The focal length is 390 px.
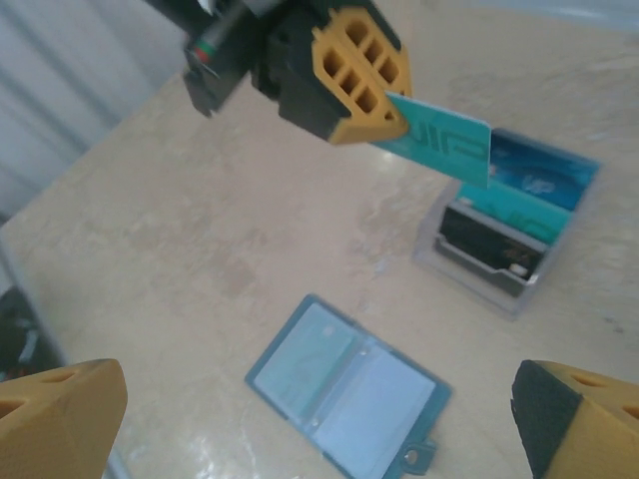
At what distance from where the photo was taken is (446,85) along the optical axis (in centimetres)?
49.2

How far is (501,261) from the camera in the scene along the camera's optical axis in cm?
32.7

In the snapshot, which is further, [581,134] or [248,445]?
[581,134]

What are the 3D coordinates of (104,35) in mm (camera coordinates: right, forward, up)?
(-355, 650, 337)

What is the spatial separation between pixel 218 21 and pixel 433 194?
0.310 meters

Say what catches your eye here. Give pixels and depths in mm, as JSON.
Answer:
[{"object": "stand", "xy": [499, 261], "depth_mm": 329}]

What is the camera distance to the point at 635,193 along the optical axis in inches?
14.03

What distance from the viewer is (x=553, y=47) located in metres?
0.472

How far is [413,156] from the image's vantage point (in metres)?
0.219

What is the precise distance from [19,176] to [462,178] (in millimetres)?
747

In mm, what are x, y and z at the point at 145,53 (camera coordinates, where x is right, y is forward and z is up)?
(-312, 708, 333)

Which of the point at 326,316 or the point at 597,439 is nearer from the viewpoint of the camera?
the point at 597,439

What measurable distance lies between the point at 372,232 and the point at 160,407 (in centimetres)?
27.9

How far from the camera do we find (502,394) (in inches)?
12.15

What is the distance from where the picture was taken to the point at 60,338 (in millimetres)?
473

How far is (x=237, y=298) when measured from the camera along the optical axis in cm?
42.6

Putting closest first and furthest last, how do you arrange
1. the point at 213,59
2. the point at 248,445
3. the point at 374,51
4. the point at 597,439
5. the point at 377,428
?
the point at 597,439 < the point at 213,59 < the point at 374,51 < the point at 377,428 < the point at 248,445

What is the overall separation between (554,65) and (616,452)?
20.24 inches
